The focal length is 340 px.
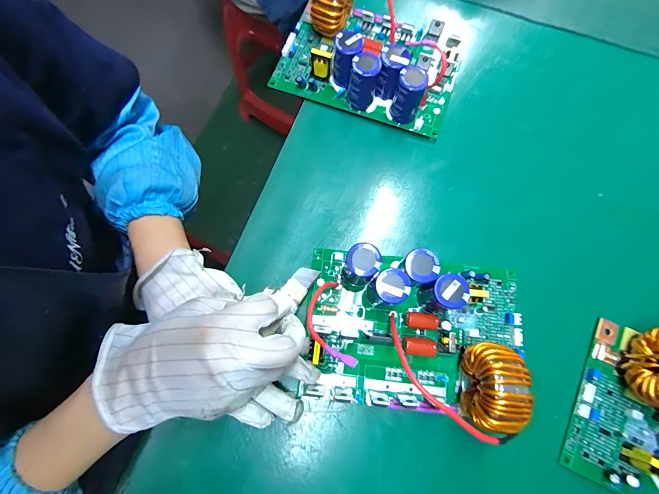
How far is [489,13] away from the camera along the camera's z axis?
42.6cm

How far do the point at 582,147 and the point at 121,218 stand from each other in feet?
1.876

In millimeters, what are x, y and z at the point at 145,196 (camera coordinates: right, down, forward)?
(-174, -48, 323)

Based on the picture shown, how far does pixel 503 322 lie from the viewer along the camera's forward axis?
0.319 meters

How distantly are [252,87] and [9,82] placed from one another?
2.969 ft

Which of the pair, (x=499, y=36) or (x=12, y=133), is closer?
(x=12, y=133)

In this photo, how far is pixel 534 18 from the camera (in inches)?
16.72

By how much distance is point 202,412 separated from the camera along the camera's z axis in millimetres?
239

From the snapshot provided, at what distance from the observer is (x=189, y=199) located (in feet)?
1.160

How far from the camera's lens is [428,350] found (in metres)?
0.291

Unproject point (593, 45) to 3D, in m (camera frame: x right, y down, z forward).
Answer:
(0.321, -0.244, 0.414)

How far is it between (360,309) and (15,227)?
10.07 inches

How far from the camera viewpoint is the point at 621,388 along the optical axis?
1.002 feet

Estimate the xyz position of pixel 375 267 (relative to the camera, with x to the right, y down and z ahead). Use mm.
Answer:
(37, 17, 278)

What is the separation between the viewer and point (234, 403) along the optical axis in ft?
0.794

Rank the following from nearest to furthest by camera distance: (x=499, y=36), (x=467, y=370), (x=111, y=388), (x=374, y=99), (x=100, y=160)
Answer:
(x=111, y=388), (x=467, y=370), (x=100, y=160), (x=374, y=99), (x=499, y=36)

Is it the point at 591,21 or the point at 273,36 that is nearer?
the point at 591,21

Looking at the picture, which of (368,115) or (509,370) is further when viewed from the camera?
(368,115)

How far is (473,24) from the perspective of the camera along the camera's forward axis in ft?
1.380

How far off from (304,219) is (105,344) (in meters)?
0.198

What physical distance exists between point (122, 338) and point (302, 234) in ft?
0.574

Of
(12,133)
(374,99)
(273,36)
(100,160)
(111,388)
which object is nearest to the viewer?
(12,133)

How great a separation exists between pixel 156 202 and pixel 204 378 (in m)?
0.187
